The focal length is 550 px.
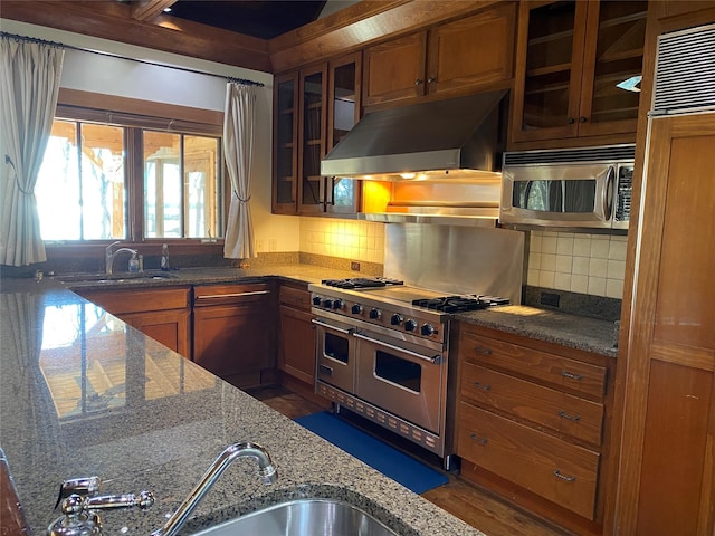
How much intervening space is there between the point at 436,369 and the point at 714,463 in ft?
4.43

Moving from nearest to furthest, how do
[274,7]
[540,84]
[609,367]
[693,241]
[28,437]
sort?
[28,437], [693,241], [609,367], [540,84], [274,7]

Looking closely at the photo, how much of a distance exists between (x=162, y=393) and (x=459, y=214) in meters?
2.49

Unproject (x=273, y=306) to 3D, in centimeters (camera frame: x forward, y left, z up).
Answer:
(432, 67, -31)

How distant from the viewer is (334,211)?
4117mm

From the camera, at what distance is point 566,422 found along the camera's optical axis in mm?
2436

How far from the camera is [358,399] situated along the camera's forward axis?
352 centimetres

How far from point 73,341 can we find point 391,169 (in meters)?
1.91

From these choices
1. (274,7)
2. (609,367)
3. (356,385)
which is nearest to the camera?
(609,367)

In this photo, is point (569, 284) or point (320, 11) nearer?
point (569, 284)

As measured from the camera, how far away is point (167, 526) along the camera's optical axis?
848 mm

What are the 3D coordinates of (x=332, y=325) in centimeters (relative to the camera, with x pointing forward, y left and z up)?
(369, 17, -39)

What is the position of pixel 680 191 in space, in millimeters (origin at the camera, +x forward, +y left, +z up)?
(1928, -1143, 270)

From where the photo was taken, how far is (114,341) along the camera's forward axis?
6.82ft

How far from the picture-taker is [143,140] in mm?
4203

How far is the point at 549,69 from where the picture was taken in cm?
273

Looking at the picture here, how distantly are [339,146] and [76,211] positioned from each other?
2.00m

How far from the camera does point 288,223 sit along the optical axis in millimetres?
5008

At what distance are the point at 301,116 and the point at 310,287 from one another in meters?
1.49

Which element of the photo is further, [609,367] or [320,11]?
[320,11]

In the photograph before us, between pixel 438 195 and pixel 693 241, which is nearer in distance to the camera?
pixel 693 241

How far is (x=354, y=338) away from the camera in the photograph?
3508 mm

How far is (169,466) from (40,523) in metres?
0.25
